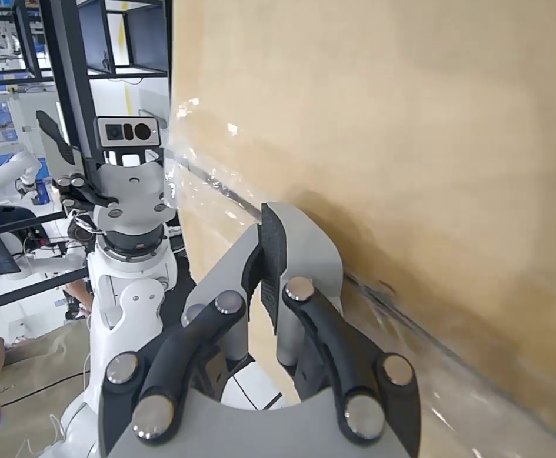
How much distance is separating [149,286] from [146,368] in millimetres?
295

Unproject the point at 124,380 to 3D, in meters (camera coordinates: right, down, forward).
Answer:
(-0.035, 0.035, 0.067)

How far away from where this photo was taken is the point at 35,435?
2.006ft

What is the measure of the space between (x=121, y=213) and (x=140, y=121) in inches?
5.00

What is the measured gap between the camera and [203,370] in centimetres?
7.7

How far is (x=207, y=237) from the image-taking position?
217 mm

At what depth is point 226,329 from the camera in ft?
0.263

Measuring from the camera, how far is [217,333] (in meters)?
0.078

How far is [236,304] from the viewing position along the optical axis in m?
0.084

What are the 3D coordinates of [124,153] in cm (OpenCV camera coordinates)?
(-16.3, -7.8, 29.2)

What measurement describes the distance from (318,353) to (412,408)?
0.024 meters

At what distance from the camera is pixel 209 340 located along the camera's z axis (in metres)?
0.076

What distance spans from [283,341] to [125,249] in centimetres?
24.8

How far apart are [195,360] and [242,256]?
0.133 ft

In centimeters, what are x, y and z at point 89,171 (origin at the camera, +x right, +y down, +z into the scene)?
(-14.7, -4.3, 21.5)

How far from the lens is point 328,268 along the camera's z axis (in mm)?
97

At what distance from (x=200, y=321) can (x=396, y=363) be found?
50mm

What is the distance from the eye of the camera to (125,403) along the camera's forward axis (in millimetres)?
65
